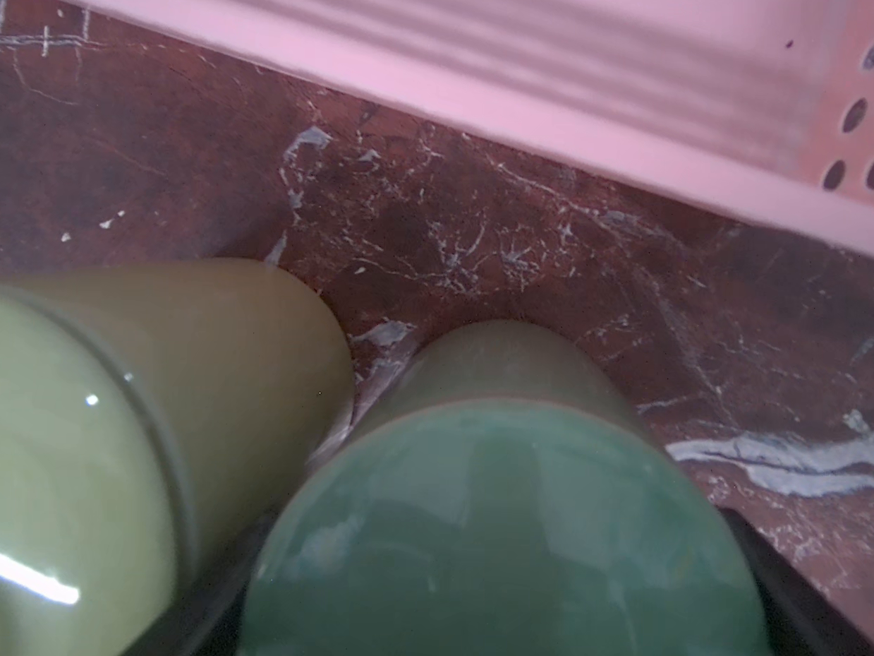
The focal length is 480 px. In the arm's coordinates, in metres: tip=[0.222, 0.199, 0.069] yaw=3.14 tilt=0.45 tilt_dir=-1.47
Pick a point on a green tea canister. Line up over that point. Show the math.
Green tea canister: pixel (491, 546)
Where the gripper would land: (498, 532)
Offset right in the picture ≈ 0.000 m
Offset up in the picture ≈ 0.015 m (measured in the arm's xy plane; from this camera angle, the point appears below the landing spot)
Picture right, in the arm's axes = (cos(yaw), sin(yaw)) = (cos(3.14), sin(3.14)) = (-1.000, 0.002)
Picture up, in the arm's axes = (-sin(yaw), cos(yaw)) = (-0.002, -1.000)
Move = offset right × picture right + offset up × picture up = 0.000 × (-1.000, 0.002) + 0.015 × (-0.002, -1.000) = (0.000, -0.015) m
Target = tip + move = (0.222, 0.199) + (0.000, -0.015) = (0.222, 0.184) m
Distance to move = √(0.000² + (-0.015)²) = 0.015 m
Lined up before moving (within 0.02 m)? 0.015 < 0.02, so yes
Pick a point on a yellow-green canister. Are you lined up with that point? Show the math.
Yellow-green canister: pixel (49, 430)
Where the gripper would land: (498, 532)
Offset right in the picture ≈ -0.064 m
Offset up in the picture ≈ 0.028 m
Picture right, in the arm's axes = (cos(yaw), sin(yaw)) = (cos(3.14), sin(3.14)) = (-1.000, 0.002)
Picture up, in the arm's axes = (-sin(yaw), cos(yaw)) = (-0.002, -1.000)
Move = offset right × picture right + offset up × picture up = -0.064 × (-1.000, 0.002) + 0.028 × (-0.002, -1.000) = (0.064, -0.028) m
Target = tip + move = (0.222, 0.199) + (0.064, -0.028) = (0.286, 0.171) m
Distance to move = √(0.064² + (-0.028)²) = 0.070 m
Lined up (within 0.02 m)? 0.070 ≥ 0.02, so no
